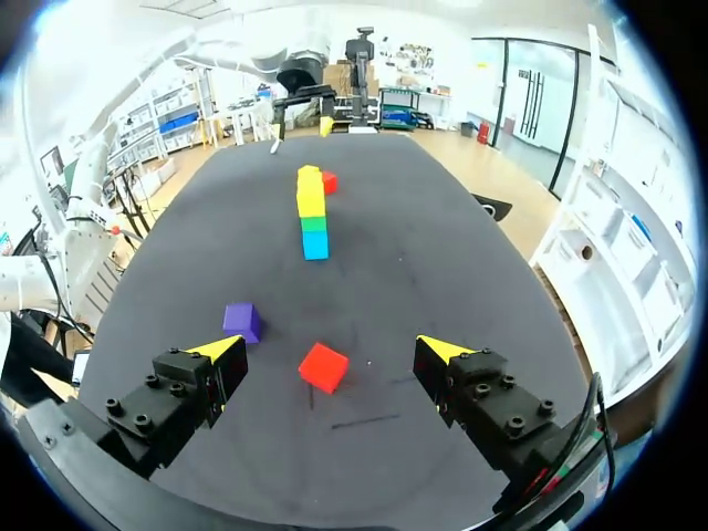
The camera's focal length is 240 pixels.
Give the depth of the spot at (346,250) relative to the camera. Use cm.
31.2 cm or so.
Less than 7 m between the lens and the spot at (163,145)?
Yes
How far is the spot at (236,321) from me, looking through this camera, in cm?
Close to 20.1 cm.
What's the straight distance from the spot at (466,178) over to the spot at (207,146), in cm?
About 430.0 cm apart.
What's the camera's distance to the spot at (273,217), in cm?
It's roughly 37.0 cm from the lens.
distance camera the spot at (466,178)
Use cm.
About 222.9 cm from the camera.
